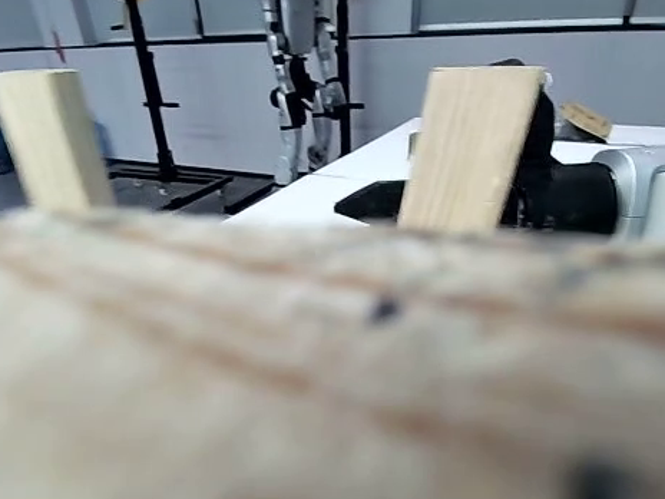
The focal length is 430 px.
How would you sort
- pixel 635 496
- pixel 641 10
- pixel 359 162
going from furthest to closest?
1. pixel 641 10
2. pixel 359 162
3. pixel 635 496

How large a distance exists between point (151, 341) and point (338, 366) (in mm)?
42

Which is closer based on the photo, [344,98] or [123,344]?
[123,344]

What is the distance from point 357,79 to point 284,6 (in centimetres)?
83.5

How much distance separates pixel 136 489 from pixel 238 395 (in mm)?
22

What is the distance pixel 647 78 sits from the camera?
2.117m

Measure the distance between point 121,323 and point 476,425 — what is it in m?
0.080

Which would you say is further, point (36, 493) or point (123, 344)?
point (123, 344)

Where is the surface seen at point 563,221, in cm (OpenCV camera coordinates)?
(11.6, -1.4, 21.8)

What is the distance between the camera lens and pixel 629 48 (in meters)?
2.102

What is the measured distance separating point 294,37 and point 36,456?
6.783 ft

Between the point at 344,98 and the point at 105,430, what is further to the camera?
the point at 344,98

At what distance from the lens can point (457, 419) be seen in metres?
0.077

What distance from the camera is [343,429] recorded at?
0.075 metres

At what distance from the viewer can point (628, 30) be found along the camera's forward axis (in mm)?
2081

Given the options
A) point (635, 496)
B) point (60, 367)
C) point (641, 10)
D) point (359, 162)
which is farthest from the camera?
point (641, 10)

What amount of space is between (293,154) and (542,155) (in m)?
2.007

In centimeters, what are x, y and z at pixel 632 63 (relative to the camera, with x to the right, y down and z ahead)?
(141.3, -86.5, 211.7)

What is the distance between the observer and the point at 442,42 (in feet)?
7.902

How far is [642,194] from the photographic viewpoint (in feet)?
0.693

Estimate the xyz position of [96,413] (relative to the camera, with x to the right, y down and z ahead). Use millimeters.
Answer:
(-43, 30, 78)

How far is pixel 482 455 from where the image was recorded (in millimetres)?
71

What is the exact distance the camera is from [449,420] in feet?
0.252
